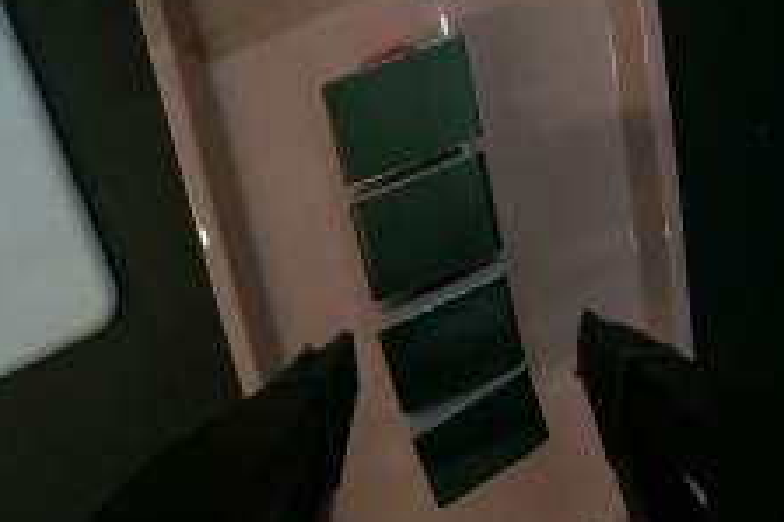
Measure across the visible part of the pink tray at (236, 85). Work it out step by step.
Actual span ≈ 15.7 cm
Opposite edges: (211, 275), (677, 217)
Span in pixels = √((677 - 211)² + (275 - 217)²) = 470 px
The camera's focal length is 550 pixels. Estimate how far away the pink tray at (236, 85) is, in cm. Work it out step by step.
Distance = focal length × actual span / span in pixels = 550 × 15.7 / 470 = 18.4 cm
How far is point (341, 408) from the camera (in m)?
0.13
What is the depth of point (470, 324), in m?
0.16
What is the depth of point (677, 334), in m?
0.20
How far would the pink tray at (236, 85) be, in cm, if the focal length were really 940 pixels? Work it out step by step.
Distance = focal length × actual span / span in pixels = 940 × 15.7 / 470 = 31.4 cm
